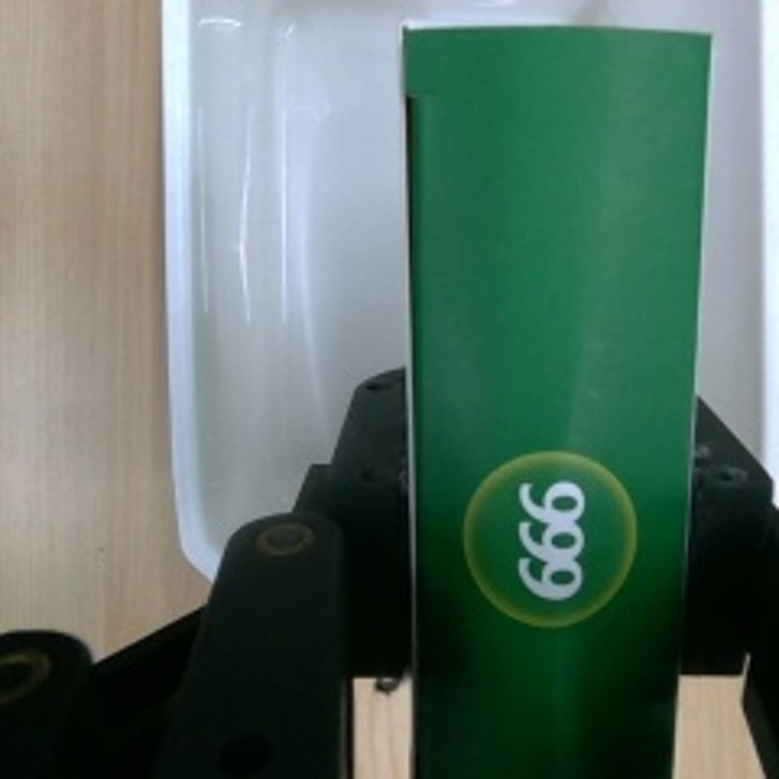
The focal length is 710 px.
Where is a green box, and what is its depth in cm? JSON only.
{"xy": [559, 111], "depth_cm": 6.4}
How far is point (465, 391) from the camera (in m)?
0.070
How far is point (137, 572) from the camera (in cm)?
31.7
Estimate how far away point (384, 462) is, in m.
0.086
